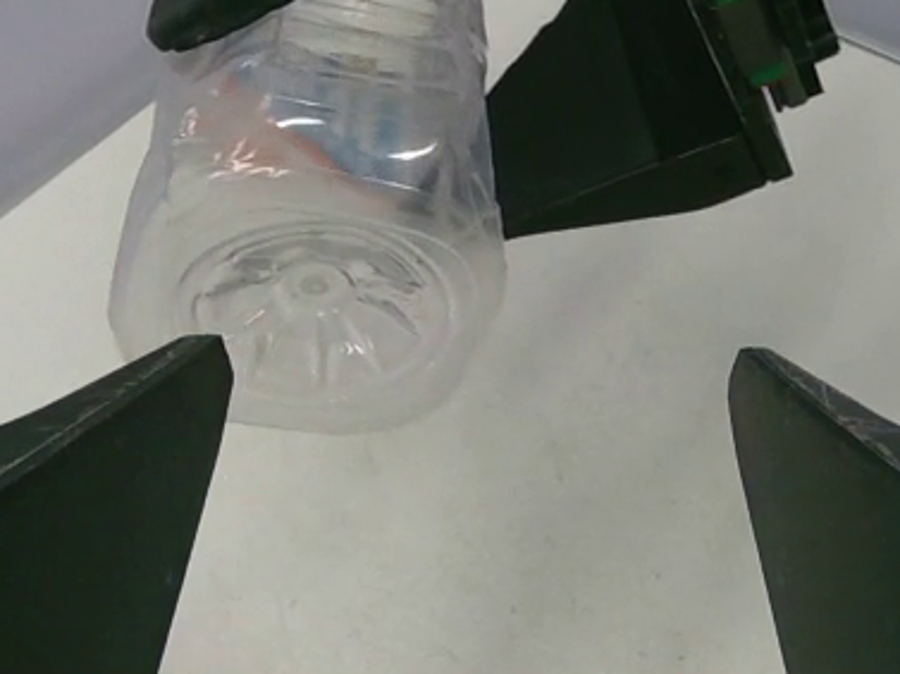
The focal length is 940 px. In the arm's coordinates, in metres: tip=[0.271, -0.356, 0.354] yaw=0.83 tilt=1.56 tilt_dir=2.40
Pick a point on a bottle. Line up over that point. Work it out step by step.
Bottle: pixel (323, 268)
Spot straight below the gripper: (474, 364)
Offset right in the picture ~ -0.021 m
Offset up in the picture ~ 0.007 m
Picture right, in the arm's axes = (cos(yaw), sin(yaw)) = (cos(0.83), sin(0.83)) = (0.675, 0.738)
Picture up, in the arm's axes = (-sin(yaw), cos(yaw)) = (-0.738, 0.675)
Move = offset right * picture right + offset up * picture up = -0.021 * (0.675, 0.738) + 0.007 * (-0.738, 0.675) = (-0.019, -0.011) m
Goal = tip + move = (0.271, -0.356) + (-0.019, -0.011) = (0.252, -0.367) m
Length of the move = sqrt((-0.019)**2 + (-0.011)**2) = 0.022 m
Lined up to begin with (within 0.02 m)? 0.022 >= 0.02, so no
